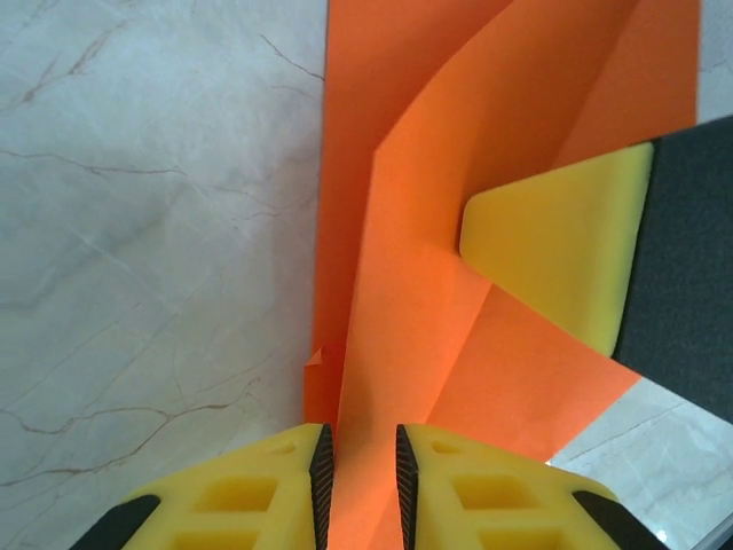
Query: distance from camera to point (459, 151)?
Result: about 101 mm
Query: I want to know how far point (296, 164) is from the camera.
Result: about 100 mm
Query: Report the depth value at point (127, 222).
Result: about 84 mm
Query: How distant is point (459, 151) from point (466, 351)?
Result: about 50 mm
